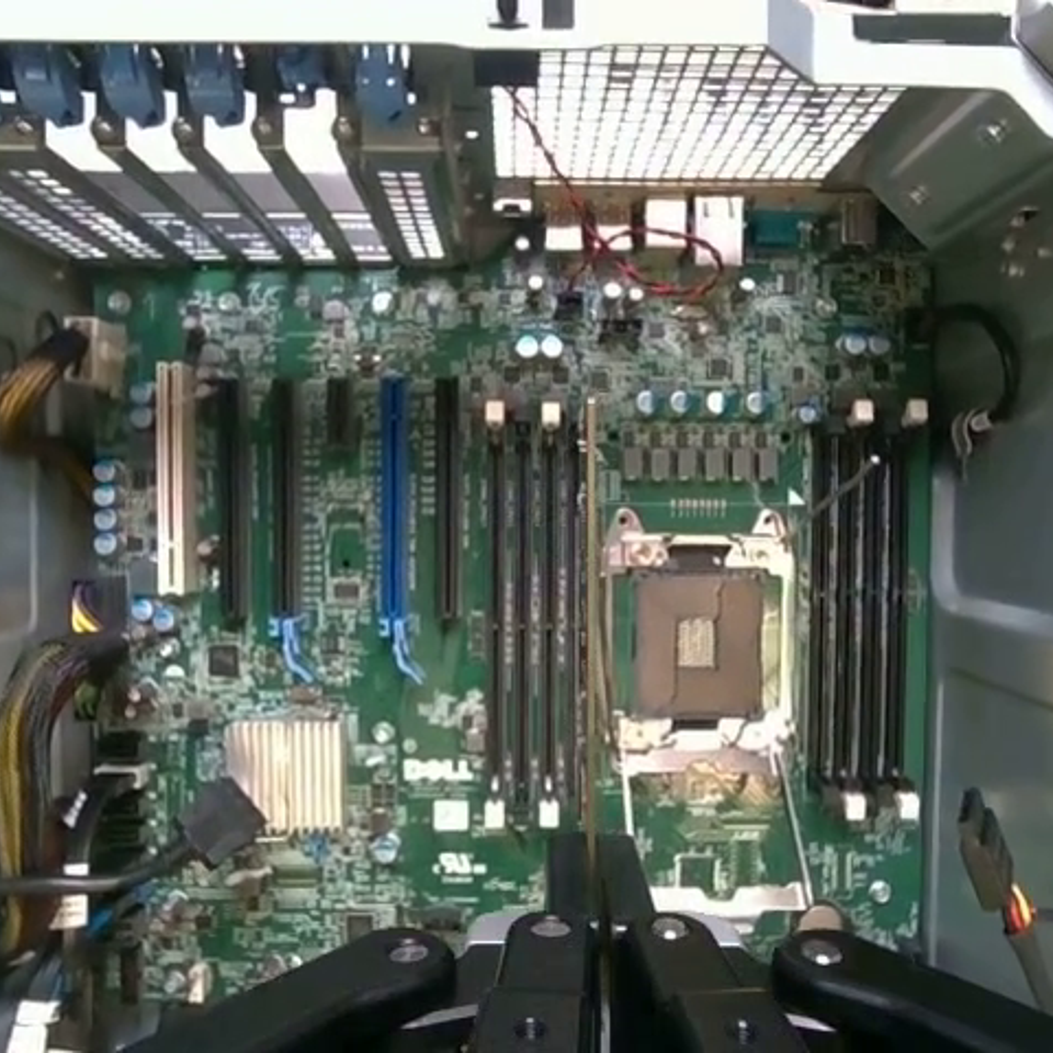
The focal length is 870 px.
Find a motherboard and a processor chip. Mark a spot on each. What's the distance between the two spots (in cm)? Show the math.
Motherboard: pixel (376, 477), depth ≈ 33.4 cm
Processor chip: pixel (696, 619), depth ≈ 33.6 cm
Gap in the image plane ≈ 13.6 cm
Depth gap = 33.6 − 33.4 = 0.2 cm
Distance = √(gap in the image plane² + depth gap²) = √(13.6² + 0.2²) = 13.6 cm
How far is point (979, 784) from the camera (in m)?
0.30
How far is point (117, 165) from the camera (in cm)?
23.5
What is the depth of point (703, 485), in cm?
33.6
